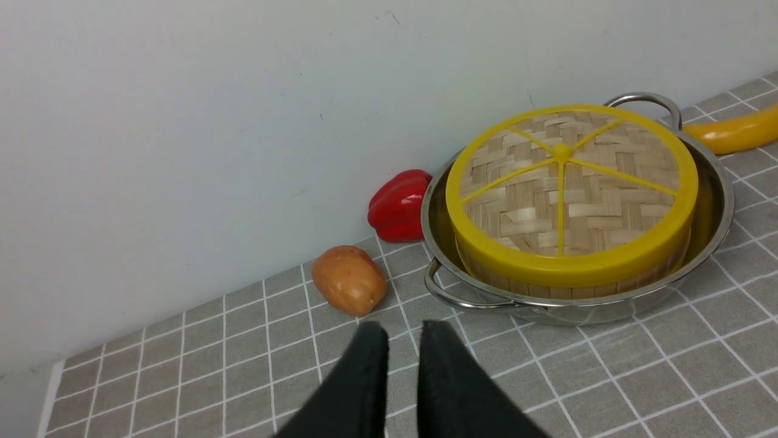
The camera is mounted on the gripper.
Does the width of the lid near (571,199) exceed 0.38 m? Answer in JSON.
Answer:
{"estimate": false}
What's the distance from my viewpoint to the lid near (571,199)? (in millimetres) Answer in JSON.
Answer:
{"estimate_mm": 467}
